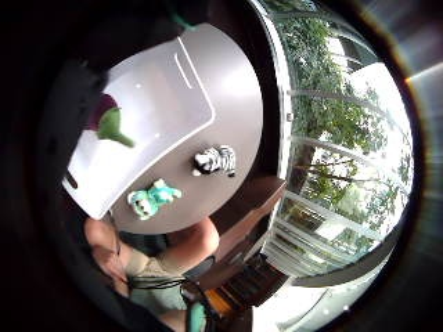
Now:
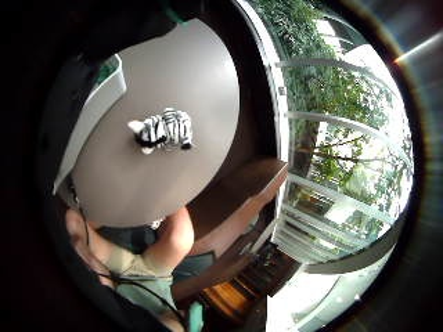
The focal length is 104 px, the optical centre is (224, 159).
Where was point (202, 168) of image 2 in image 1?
[229, 186]
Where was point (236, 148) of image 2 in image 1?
hidden
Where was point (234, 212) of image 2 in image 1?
[239, 222]
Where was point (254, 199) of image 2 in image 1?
[254, 212]
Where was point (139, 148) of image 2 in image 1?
[190, 171]
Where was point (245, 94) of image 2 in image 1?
hidden
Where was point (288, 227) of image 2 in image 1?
[279, 240]
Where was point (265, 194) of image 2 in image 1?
[264, 207]
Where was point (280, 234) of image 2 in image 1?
[270, 246]
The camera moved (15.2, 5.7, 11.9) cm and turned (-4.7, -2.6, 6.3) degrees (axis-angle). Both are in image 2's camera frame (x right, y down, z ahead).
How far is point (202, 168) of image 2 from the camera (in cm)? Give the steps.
Match in image 1: (229, 186)
Lens distortion: small
Corrected for the turn = (229, 186) rotated by (4.7, 2.6, -6.3) degrees = (236, 176)
Shift in x = 236 - 202 = 34 px
Pixels from centre = 236 - 224 = 12 px
Depth = (focal length × move right - pixels from centre × move ahead) / shift = (104 × 15.2 - 12 × 11.9) / 34 = (1580.8 - 142.8) / 34 = 1438 / 34 = 42.3 cm
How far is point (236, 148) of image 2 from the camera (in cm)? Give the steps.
Match in image 1: hidden, so can't triangulate
Estimated depth ≈ 117.7 cm
